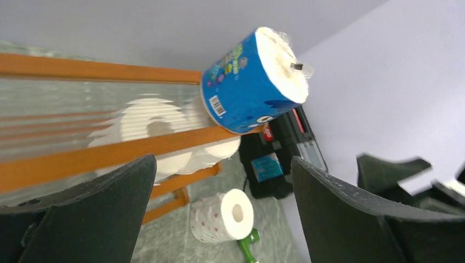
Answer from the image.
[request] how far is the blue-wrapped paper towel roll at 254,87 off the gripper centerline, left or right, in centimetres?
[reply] 3.0 centimetres to the right
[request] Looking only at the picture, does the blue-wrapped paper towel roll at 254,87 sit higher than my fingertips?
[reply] yes
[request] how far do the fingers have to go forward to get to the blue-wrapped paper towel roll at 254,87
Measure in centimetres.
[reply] 13.1 centimetres
